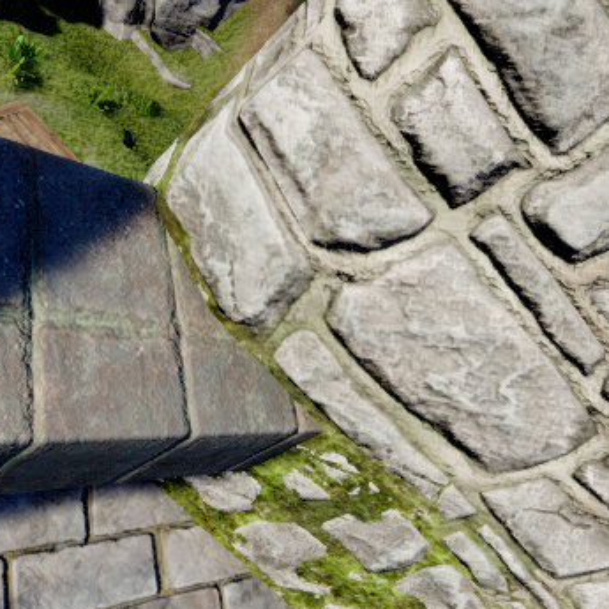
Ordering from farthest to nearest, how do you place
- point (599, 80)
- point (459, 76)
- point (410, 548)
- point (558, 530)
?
1. point (410, 548)
2. point (558, 530)
3. point (459, 76)
4. point (599, 80)

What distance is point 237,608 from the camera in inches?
109

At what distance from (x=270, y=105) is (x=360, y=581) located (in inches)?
83.5

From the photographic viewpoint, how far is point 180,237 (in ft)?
6.83

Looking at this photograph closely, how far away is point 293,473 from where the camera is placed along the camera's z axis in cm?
239

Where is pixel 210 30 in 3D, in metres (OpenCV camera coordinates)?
(-1.88, -5.71, 11.80)

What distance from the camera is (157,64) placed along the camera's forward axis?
1198cm

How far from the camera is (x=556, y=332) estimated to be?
5.29ft

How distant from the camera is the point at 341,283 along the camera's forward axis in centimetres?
180

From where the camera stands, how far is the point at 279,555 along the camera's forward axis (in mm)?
2749

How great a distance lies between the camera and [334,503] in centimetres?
240

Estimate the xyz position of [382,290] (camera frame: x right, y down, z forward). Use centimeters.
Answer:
(25, -5, 176)

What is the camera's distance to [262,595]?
2.88 m

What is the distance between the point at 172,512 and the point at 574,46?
8.28 ft

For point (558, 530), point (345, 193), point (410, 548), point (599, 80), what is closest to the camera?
point (599, 80)

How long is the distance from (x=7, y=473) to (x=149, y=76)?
11802 mm

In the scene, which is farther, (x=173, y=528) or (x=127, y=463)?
(x=173, y=528)

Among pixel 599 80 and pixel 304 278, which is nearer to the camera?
pixel 599 80

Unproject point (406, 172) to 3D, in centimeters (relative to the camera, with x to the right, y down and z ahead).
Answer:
(29, -37, 152)

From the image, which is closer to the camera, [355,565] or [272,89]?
[272,89]

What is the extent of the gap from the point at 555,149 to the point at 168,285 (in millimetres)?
1309

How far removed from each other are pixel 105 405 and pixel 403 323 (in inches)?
35.5

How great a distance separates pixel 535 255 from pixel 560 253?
7cm
